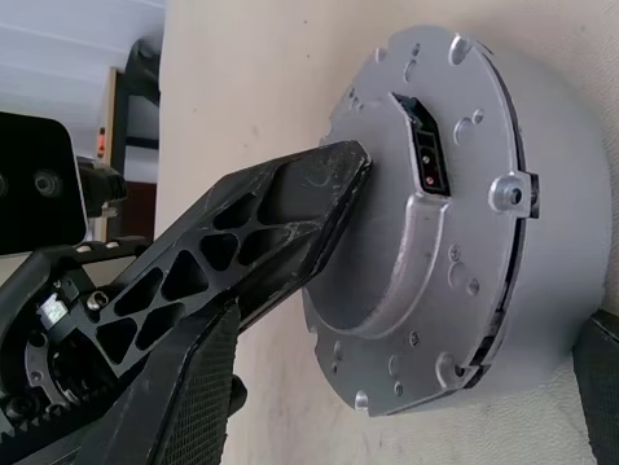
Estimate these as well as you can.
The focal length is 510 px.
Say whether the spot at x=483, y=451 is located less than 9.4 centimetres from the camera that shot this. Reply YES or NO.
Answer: NO.
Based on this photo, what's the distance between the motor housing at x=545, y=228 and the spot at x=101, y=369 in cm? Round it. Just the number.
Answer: 10
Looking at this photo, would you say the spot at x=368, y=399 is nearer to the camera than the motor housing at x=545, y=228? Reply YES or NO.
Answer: NO.
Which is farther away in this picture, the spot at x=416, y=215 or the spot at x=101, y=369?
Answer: spot at x=101, y=369
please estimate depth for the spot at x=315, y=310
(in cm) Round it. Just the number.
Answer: 14
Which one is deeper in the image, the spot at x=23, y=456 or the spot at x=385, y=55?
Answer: spot at x=385, y=55
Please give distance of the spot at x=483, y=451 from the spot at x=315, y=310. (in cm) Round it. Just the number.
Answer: 6
